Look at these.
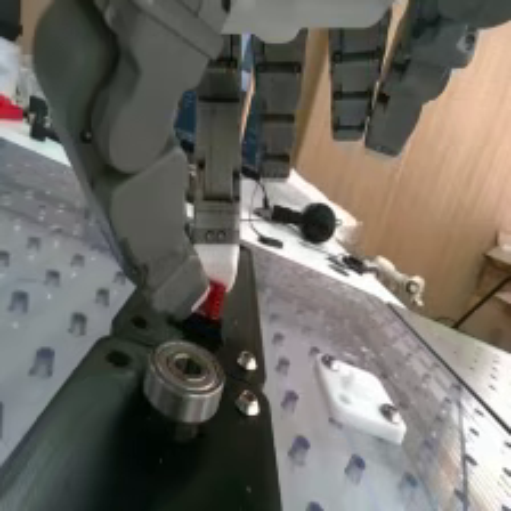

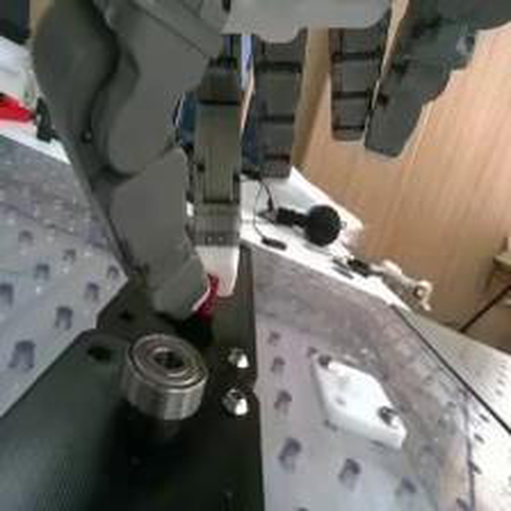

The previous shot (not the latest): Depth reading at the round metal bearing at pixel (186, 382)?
9.0 centimeters
